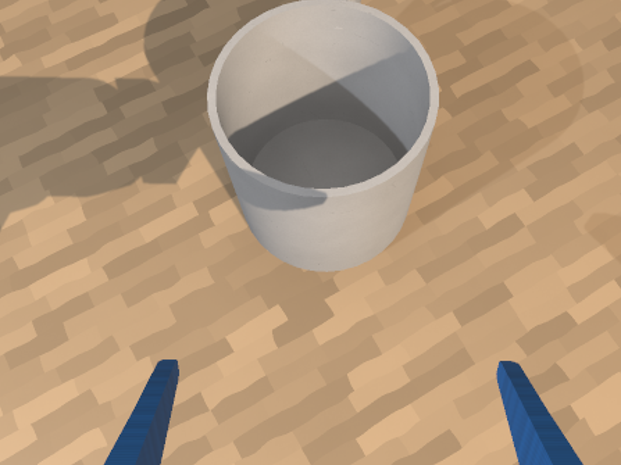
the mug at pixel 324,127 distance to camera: 0.29 meters
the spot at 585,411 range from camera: 0.24 meters
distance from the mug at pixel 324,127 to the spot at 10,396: 0.19 meters
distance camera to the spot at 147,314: 0.26 meters
